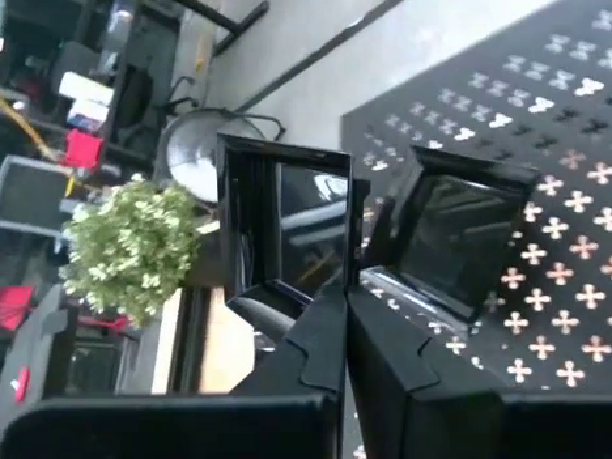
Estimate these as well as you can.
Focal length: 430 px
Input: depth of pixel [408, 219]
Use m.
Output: about 0.181m
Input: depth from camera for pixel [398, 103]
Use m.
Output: about 0.216m
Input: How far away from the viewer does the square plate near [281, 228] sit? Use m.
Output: about 0.140m
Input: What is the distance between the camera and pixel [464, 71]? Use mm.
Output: about 188mm
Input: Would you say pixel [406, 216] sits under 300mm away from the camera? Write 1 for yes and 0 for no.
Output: 1
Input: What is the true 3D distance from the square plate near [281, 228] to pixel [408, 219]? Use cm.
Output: about 6.6cm
